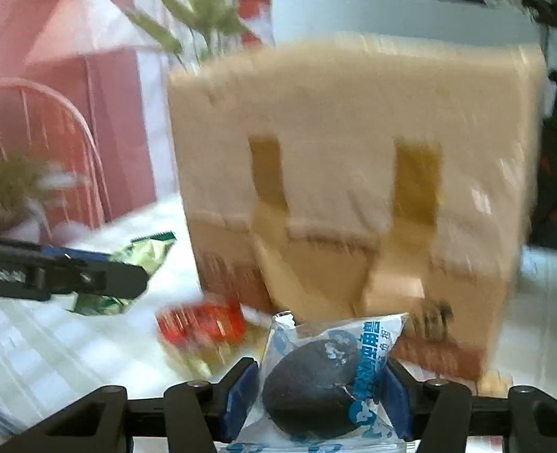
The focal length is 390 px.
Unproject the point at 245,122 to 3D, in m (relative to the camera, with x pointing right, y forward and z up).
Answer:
(-0.024, 0.274, 0.074)

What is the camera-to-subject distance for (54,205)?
60.1cm

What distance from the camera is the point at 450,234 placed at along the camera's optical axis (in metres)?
0.21

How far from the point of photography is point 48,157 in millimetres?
577

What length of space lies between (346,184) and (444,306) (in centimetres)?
9.8

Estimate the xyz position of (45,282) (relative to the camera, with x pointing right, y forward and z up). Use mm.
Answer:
(-168, 243, -35)

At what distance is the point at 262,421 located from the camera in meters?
0.12

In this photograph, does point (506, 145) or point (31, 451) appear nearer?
point (31, 451)

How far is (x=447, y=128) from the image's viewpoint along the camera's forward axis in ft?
0.62

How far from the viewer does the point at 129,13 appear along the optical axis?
623mm

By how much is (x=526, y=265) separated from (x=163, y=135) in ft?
2.19

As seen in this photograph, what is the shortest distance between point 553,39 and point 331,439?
5.865 feet

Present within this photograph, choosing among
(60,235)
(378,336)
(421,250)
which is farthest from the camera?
(60,235)

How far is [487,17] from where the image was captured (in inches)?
47.59

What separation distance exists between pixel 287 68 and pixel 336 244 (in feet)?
0.40

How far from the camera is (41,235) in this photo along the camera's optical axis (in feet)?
1.94

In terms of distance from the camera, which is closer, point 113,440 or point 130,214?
point 113,440

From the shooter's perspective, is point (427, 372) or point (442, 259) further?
point (427, 372)

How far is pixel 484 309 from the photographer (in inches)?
8.23

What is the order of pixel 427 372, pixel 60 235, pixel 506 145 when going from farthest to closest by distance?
pixel 60 235 > pixel 427 372 > pixel 506 145

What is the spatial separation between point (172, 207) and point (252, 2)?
0.54m

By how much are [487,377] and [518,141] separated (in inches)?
6.70

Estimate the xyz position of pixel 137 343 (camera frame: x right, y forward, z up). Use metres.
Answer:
(-0.131, 0.332, -0.103)
